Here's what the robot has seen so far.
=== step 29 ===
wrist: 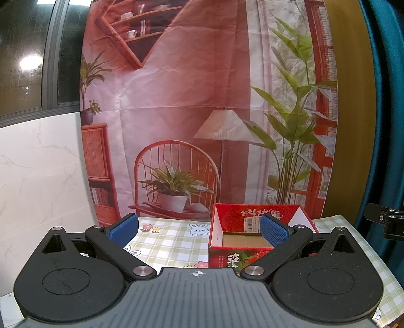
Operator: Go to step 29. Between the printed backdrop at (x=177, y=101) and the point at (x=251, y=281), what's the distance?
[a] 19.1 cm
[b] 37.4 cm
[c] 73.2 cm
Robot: [c]
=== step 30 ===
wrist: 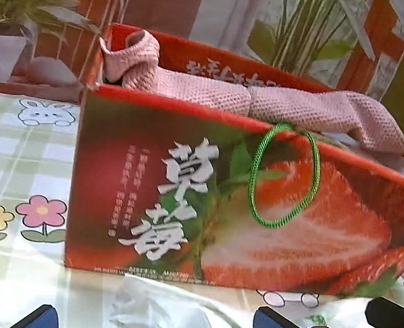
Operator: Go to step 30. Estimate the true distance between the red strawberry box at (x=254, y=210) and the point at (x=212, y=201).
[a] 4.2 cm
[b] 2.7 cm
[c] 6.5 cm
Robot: [b]
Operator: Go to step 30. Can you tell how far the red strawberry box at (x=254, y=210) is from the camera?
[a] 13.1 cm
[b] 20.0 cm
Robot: [b]
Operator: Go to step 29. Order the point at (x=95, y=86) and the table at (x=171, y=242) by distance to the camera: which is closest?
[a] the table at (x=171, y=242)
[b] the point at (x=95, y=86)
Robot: [a]
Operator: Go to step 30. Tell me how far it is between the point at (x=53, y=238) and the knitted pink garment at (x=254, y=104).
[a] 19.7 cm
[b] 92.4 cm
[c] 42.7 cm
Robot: [a]
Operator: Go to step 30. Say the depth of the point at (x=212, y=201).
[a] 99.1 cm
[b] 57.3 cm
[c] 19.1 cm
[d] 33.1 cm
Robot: [c]
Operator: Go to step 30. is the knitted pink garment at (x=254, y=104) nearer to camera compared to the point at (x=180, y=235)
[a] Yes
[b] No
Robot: [b]
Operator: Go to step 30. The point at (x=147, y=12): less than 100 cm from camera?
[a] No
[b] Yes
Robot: [b]
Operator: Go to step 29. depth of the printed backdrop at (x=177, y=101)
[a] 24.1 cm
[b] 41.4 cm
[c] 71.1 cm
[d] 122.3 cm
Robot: [c]
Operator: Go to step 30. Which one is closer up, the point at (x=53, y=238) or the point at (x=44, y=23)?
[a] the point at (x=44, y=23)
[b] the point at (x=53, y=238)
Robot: [b]
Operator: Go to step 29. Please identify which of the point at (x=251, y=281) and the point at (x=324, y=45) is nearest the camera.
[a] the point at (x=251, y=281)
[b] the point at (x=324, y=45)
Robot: [a]
